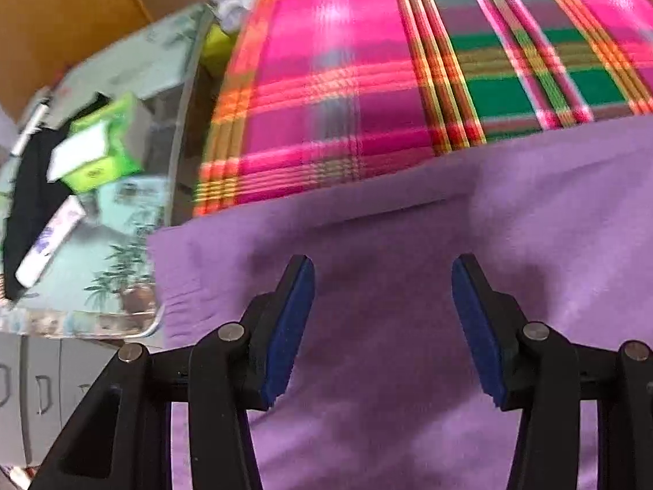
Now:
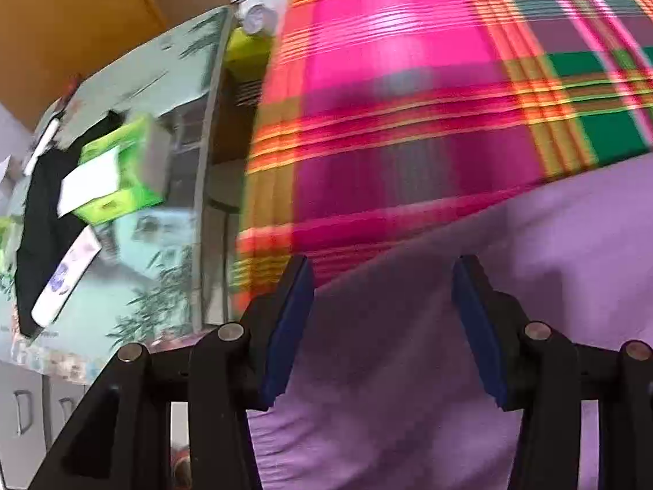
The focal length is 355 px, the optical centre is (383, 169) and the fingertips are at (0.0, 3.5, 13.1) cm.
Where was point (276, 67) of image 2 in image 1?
[239, 53]
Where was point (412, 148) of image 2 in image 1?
[336, 117]
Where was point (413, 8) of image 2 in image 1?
[353, 6]
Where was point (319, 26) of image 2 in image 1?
[277, 20]
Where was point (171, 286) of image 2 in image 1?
[145, 240]
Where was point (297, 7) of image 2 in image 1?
[262, 3]
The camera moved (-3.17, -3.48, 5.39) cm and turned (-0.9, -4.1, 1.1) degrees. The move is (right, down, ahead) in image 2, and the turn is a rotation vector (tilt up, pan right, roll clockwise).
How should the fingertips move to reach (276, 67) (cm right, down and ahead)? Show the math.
In image 1: (239, 53)
Lens distortion: too large to triangulate
Depth ≈ 22.8 cm
Right of the camera ≈ -7.3 cm
Down from the camera ≈ -6.9 cm
From the fingertips = (right, down, depth) − fingertips = (-7.3, -6.9, 22.8) − (0.0, 3.5, 13.1) = (-7.3, -10.4, 9.7) cm
Between the fingers? no
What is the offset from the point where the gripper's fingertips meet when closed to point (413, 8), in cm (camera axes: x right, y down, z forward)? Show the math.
In image 1: (353, 6)
Lens distortion: too large to triangulate
Depth ≈ 23.5 cm
Right of the camera ≈ 2.1 cm
Down from the camera ≈ -11.5 cm
From the fingertips = (right, down, depth) − fingertips = (2.1, -11.5, 23.5) − (0.0, 3.5, 13.1) = (2.1, -15.0, 10.4) cm
Between the fingers? no
